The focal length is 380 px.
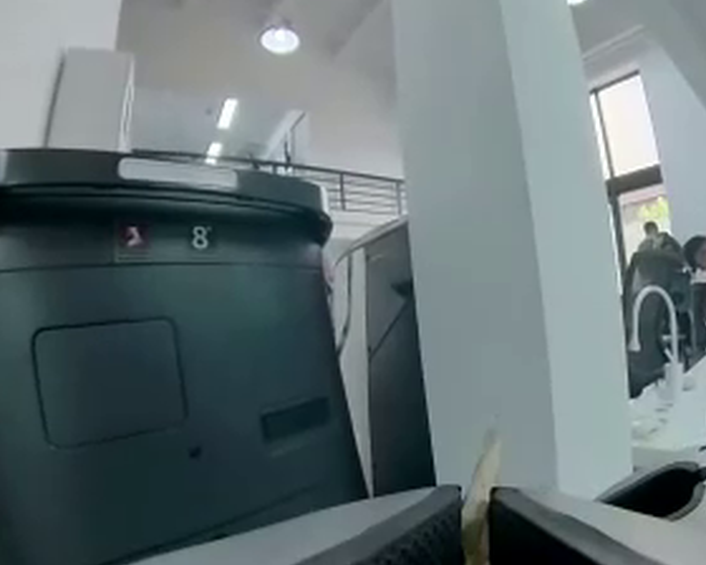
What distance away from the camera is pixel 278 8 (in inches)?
171.78

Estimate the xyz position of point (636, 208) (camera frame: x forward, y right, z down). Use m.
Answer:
(4.484, 4.087, -1.184)

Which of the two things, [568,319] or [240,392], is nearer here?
[568,319]

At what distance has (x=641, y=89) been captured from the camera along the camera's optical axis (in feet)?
13.387

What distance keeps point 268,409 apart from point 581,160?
54.0 cm

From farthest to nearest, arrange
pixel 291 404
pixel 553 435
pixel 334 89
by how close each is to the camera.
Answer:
pixel 334 89, pixel 291 404, pixel 553 435

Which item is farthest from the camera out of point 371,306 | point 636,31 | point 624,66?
point 624,66

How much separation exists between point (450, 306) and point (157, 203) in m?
0.386

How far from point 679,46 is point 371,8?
373.7cm

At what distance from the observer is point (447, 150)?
19.73 inches

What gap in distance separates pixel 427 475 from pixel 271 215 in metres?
0.634

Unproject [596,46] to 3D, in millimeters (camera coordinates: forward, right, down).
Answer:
(3827, 2956, -3220)

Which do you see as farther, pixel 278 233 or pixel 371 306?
pixel 371 306

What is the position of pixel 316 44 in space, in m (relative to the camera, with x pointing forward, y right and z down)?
(5.013, -0.662, -3.302)

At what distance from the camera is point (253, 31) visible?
4.715 metres

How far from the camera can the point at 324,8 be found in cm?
431.7

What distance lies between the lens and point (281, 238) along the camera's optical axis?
1.855ft

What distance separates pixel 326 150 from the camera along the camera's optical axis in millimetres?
5949

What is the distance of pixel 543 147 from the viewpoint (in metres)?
0.397

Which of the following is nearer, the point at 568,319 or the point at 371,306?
the point at 568,319

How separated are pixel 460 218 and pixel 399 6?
1.454ft

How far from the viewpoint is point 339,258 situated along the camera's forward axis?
113.3 centimetres

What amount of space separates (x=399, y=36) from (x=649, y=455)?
97.4 centimetres
